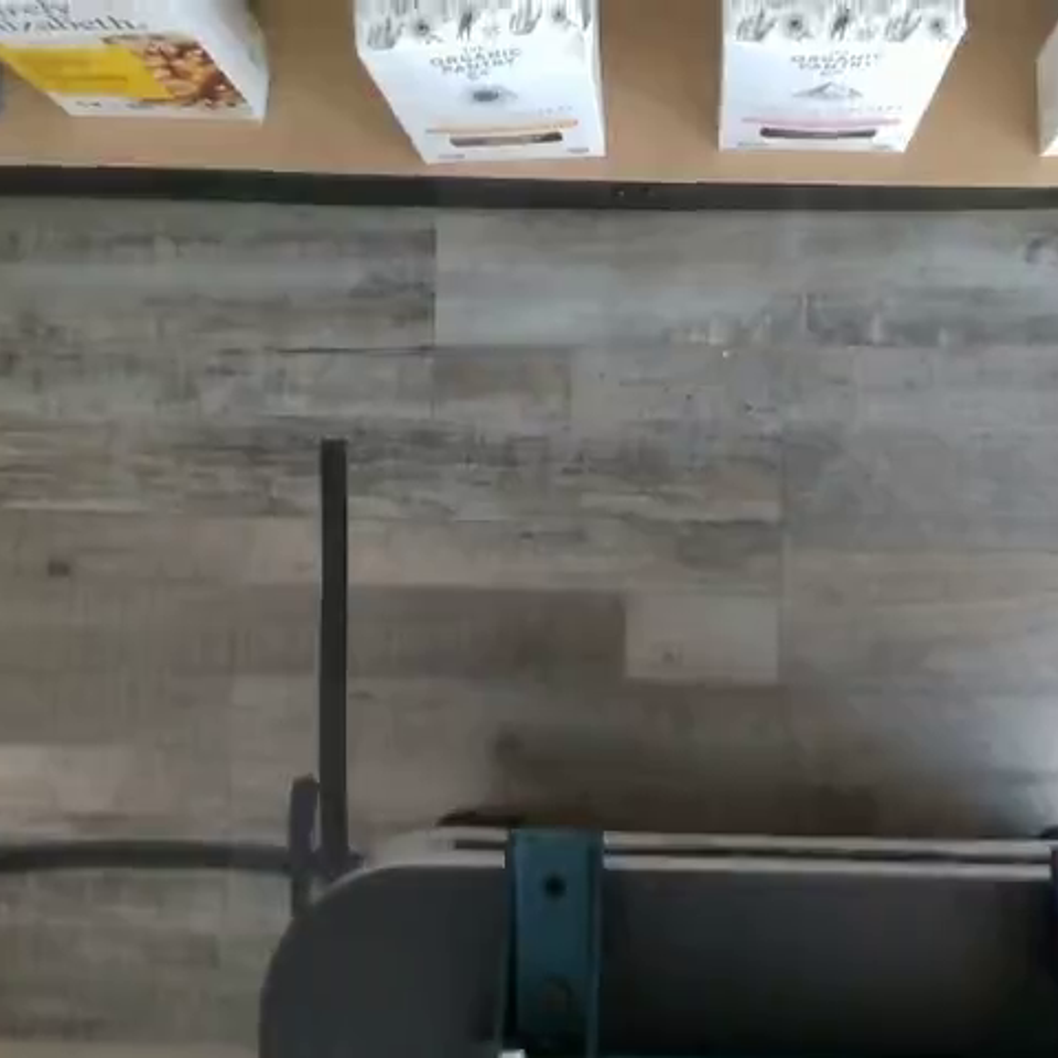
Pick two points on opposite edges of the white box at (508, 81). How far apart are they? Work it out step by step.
Physical size ≈ 12.3 cm
Edge pixels: (375, 81), (598, 81)
Size in pixels = 598 - 375 = 223 px
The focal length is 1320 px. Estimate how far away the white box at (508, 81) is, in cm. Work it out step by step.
Distance = focal length × physical size / size in pixels = 1320 × 12.3 / 223 = 72.8 cm
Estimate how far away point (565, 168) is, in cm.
87.6
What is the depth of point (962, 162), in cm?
86.2
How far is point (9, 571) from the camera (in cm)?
96.0
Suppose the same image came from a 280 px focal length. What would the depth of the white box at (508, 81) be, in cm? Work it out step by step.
Distance = focal length × physical size / size in pixels = 280 × 12.3 / 223 = 15.4 cm
